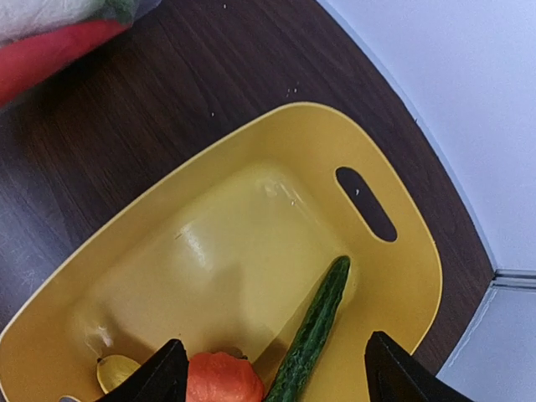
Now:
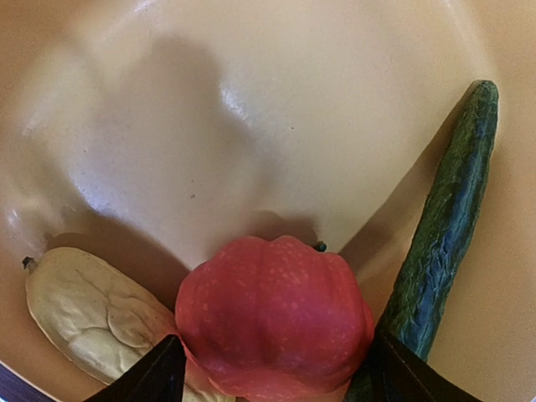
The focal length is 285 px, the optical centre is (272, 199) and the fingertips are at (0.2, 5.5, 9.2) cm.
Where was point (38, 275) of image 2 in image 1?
[106, 366]
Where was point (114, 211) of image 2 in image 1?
[138, 337]
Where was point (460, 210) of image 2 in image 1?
[309, 337]
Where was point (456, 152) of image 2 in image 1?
[313, 305]
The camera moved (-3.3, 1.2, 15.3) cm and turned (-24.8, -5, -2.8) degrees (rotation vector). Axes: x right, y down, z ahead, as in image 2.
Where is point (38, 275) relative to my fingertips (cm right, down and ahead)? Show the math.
Same point in image 1: (106, 366)
Lens distortion: large, but it has little effect on this depth
With the camera's turn undone = (106, 366) rotated by (24.8, 5, 2.8) degrees = (152, 217)
Disparity in x = 152 - 38 = 114 px
Pixels from centre = 152 - 272 = -120 px
Depth = (focal length * move right - pixels from centre * move ahead) / disparity = (285 * (-3.3) - (-120) * 15.3) / 114 = (-940.5 - (-1836)) / 114 = 895.5 / 114 = 7.9 cm
Right of the camera ≈ -8.8 cm
Down from the camera ≈ 2.9 cm
From the fingertips = (right, down, depth) - fingertips = (-8.8, 2.9, 7.9) - (0.2, 5.5, 9.2) = (-9.0, -2.6, -1.3) cm
Between the fingers? no
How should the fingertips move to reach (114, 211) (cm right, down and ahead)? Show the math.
Same point in image 1: (138, 337)
Lens distortion: too large to triangulate
Estimated depth ≈ 11.4 cm
Right of the camera ≈ -7.1 cm
Down from the camera ≈ 0.6 cm
From the fingertips = (right, down, depth) - fingertips = (-7.1, 0.6, 11.4) - (0.2, 5.5, 9.2) = (-7.3, -4.9, 2.2) cm
Between the fingers? no
